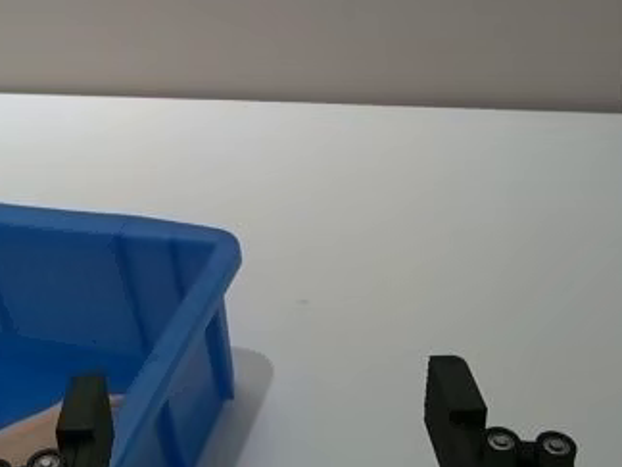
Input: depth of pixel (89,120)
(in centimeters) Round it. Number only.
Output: 54
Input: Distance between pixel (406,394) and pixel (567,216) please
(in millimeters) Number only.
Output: 154
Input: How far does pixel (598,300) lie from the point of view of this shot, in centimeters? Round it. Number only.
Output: 36
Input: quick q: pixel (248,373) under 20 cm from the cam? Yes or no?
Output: No
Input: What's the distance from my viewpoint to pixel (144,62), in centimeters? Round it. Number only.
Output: 56
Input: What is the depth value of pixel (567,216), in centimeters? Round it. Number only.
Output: 42
